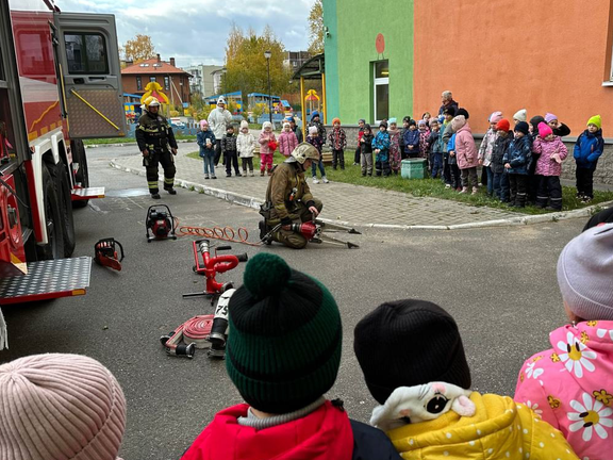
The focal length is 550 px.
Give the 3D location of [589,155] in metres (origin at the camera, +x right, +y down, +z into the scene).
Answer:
(5.02, -1.32, 9.49)

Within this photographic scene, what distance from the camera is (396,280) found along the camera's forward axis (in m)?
6.11

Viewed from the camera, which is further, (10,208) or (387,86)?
(387,86)

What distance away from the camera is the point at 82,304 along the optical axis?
579cm

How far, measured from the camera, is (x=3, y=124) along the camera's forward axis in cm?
545

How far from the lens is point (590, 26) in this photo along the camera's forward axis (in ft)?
36.1

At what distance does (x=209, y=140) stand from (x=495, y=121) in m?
7.64

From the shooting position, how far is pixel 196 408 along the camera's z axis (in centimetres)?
369

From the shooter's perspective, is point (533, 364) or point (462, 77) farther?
point (462, 77)

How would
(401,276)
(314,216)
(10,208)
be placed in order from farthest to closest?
(314,216) > (401,276) > (10,208)

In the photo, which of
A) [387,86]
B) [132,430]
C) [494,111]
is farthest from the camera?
[387,86]

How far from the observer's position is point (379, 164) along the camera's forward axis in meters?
14.6

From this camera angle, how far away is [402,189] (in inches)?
483

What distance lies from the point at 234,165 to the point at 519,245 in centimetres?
1004

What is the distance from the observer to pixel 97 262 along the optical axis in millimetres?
7180

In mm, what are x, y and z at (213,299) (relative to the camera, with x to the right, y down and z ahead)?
(-956, 718, 5694)

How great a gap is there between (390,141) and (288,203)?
7343 mm

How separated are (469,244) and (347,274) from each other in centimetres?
213

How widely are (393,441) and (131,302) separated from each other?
472cm

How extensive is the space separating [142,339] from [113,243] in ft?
8.94

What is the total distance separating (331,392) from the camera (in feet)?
12.4

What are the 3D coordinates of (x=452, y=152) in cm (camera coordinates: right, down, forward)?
(316, -167, 1167)

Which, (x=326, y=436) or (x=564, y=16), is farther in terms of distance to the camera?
(x=564, y=16)
